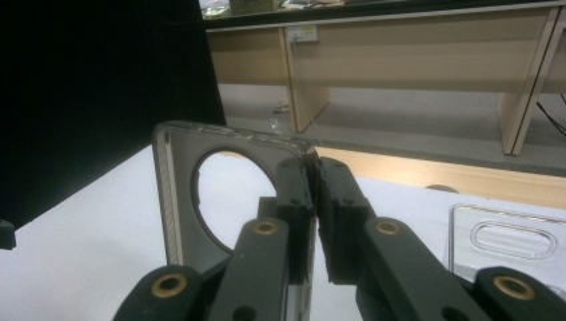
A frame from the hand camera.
3D dist the point at (x=27, y=70) to the point at (x=494, y=206) (centimetres):
129.0
3D dist the point at (x=82, y=166) to the point at (x=50, y=213) (centimetres):
80.5
3D dist the point at (x=231, y=62) to the point at (x=63, y=35) (centimetres):
101.4
depth reading for the point at (x=50, y=213) (centimetres):
45.1
greater camera distance (the point at (x=494, y=206), the point at (x=231, y=62)):
point at (x=231, y=62)
closest between the point at (x=63, y=35) and the point at (x=366, y=115):
point at (x=63, y=35)
camera range to the point at (x=82, y=166) (centimetres):
113.2
